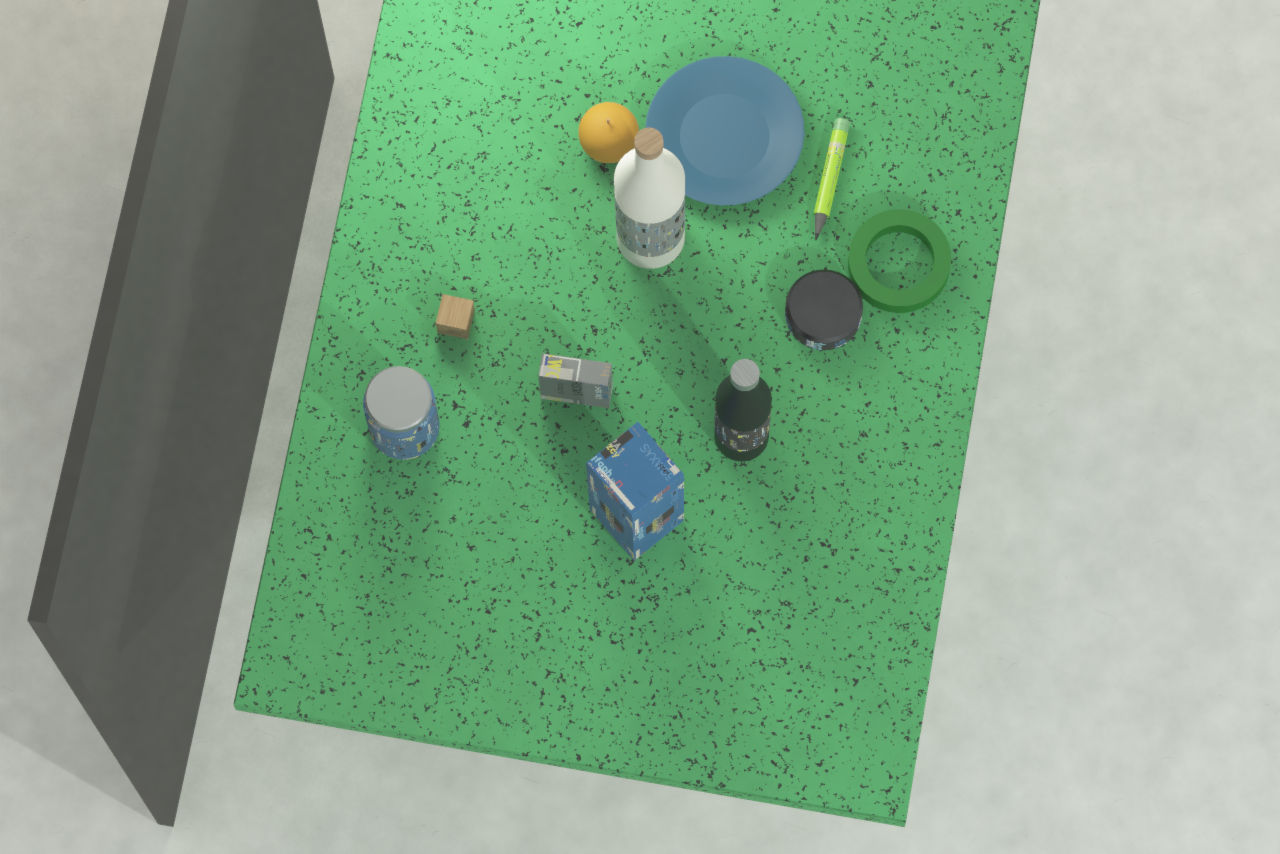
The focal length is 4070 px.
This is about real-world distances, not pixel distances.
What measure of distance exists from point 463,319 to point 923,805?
1057mm

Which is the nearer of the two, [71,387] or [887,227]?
[887,227]

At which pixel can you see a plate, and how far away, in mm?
(729, 128), 4554 mm

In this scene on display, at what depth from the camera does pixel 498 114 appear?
4.566m

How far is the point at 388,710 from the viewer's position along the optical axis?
4.372 m

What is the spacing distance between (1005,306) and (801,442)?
3.079ft

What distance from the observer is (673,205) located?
170.94 inches

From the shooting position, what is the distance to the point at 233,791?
515.0 centimetres

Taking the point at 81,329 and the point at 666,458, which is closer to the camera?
the point at 666,458

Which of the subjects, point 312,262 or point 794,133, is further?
point 312,262

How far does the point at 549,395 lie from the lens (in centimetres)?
445.3

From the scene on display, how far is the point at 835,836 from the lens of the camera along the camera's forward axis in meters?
5.127

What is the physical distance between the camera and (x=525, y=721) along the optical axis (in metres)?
4.368

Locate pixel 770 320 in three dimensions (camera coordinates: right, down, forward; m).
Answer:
(0.144, -0.118, 4.494)

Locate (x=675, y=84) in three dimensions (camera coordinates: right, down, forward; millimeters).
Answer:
(40, -384, 4555)

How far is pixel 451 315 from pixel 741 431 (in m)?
0.362

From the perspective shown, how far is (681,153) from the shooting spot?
4.545 m

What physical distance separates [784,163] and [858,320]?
0.674 feet

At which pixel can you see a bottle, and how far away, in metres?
(650, 202), 4.322 metres
